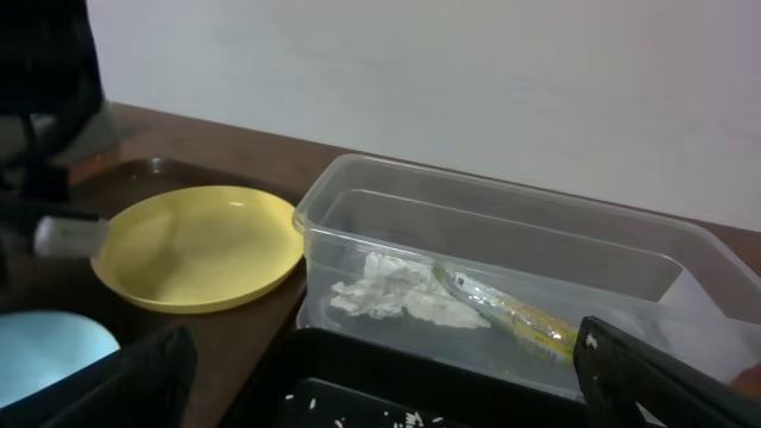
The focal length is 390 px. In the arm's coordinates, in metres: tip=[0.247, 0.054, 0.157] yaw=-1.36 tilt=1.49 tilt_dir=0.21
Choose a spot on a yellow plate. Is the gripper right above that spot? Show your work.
Yellow plate: at (205, 247)
Spot straight below the gripper: below the picture
Offset right in the picture ~ -0.154 m
Offset up in the picture ~ 0.236 m
Picture right, in the arm's axes = (cos(yaw), sin(yaw)) = (cos(-1.36), sin(-1.36)) = (0.209, -0.978)
Picture up, in the arm's axes = (-sin(yaw), cos(yaw)) = (0.978, 0.209)
Move = offset right * picture right + offset up * picture up = -0.154 * (0.209, -0.978) + 0.236 * (0.978, 0.209) = (0.199, 0.200) m
Goal = tip + move = (0.247, 0.054) + (0.199, 0.200) = (0.446, 0.254) m
Distance to move = sqrt(0.199**2 + 0.200**2) = 0.282 m
Lined up (within 0.02 m)? 0.282 >= 0.02, so no
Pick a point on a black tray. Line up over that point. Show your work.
Black tray: at (365, 381)
Spot straight below the gripper: below the picture
Offset right in the picture ~ 0.005 m
Offset up in the picture ~ 0.104 m
Picture right, in the arm's axes = (cos(yaw), sin(yaw)) = (cos(-1.36), sin(-1.36)) = (0.209, -0.978)
Picture up, in the arm's axes = (-sin(yaw), cos(yaw)) = (0.978, 0.209)
Move = offset right * picture right + offset up * picture up = 0.005 * (0.209, -0.978) + 0.104 * (0.978, 0.209) = (0.103, 0.017) m
Goal = tip + move = (0.247, 0.054) + (0.103, 0.017) = (0.350, 0.071) m
Distance to move = sqrt(0.103**2 + 0.017**2) = 0.104 m
Lined up to begin with (within 0.02 m)? 0.104 >= 0.02, so no
